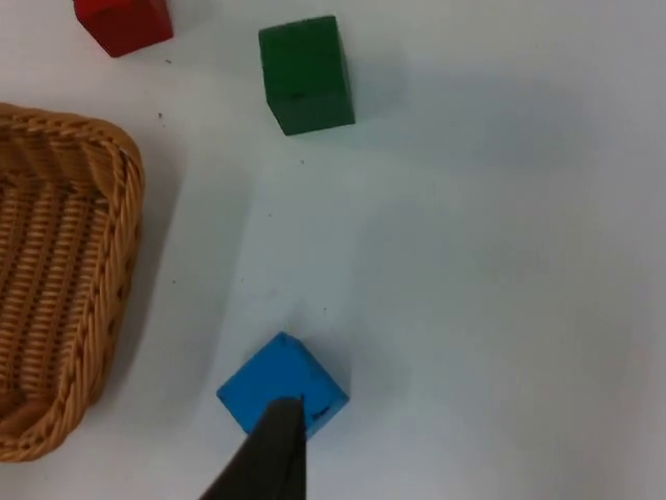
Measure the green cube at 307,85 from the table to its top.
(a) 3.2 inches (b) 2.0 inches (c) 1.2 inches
(b)
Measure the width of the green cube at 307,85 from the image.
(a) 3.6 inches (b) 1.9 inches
(b)
